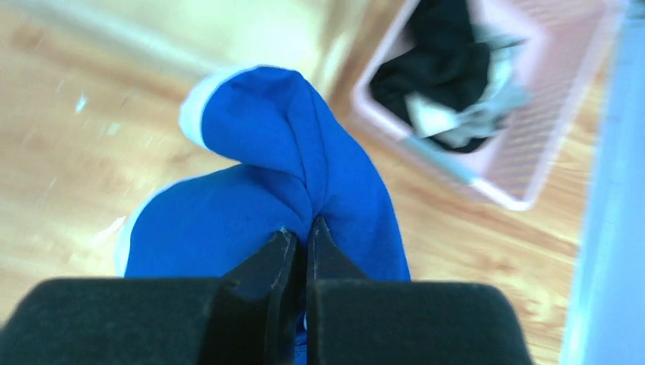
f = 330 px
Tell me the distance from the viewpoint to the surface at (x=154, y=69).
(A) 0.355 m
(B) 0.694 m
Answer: A
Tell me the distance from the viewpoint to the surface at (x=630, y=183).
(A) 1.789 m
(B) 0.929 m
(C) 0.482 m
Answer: C
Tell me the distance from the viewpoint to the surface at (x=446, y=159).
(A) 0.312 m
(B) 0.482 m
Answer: A
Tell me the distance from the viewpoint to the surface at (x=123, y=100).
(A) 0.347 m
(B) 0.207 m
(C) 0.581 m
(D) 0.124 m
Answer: A
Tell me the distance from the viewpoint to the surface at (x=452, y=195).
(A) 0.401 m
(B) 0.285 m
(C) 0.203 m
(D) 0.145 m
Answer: A
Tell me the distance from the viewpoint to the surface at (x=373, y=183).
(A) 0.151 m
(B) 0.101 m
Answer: A
